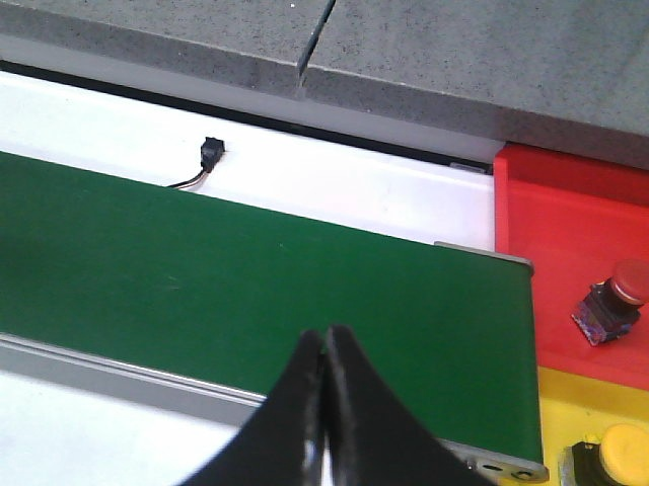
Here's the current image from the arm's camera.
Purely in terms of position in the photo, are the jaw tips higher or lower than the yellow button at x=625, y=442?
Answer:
higher
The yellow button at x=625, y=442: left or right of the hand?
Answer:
right
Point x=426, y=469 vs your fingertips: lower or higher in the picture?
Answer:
lower
